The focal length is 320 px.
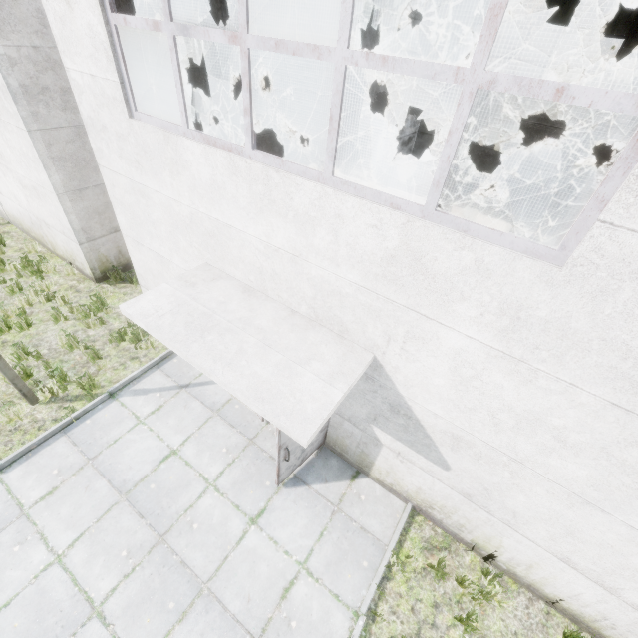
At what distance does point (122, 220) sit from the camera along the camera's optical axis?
20.6ft

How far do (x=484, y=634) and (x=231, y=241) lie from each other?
21.9 ft

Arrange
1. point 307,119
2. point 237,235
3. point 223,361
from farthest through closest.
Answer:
point 307,119 > point 237,235 > point 223,361

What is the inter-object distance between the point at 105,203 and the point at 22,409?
5.33 metres

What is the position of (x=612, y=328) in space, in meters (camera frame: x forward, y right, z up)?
(2.49, 2.29, -0.07)

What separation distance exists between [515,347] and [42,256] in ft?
39.9

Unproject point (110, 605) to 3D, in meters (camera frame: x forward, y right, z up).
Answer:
(4.38, -2.86, -3.93)

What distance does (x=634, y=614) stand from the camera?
3930 millimetres

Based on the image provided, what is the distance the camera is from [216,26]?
613 cm

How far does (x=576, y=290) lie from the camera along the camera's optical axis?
98.3 inches

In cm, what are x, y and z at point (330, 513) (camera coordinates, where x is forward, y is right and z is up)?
(547, 20, -334)

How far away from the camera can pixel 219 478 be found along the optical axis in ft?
18.8

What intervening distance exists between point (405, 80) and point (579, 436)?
596 inches

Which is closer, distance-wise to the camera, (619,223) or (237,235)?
(619,223)

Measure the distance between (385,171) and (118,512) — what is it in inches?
642

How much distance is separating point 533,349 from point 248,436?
206 inches

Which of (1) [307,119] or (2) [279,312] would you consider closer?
(2) [279,312]

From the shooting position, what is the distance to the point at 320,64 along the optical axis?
8.86 meters

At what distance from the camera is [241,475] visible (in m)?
5.79

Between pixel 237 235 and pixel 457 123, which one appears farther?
pixel 237 235

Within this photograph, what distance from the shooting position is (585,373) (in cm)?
278

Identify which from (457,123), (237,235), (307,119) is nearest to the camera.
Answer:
(457,123)

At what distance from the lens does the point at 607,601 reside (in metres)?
4.08
